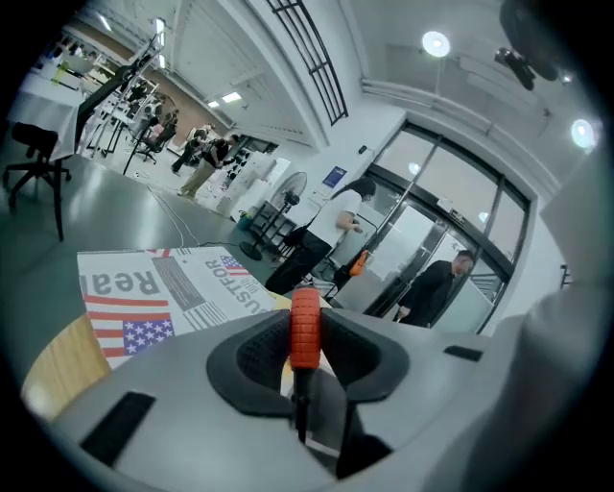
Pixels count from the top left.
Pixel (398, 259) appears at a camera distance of 85.6 inches.
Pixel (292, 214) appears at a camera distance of 112.3 inches.
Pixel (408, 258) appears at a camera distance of 83.2 inches.
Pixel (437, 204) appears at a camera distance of 77.1 inches.
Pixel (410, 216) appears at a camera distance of 87.5 inches.
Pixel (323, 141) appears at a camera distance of 110.8 inches.
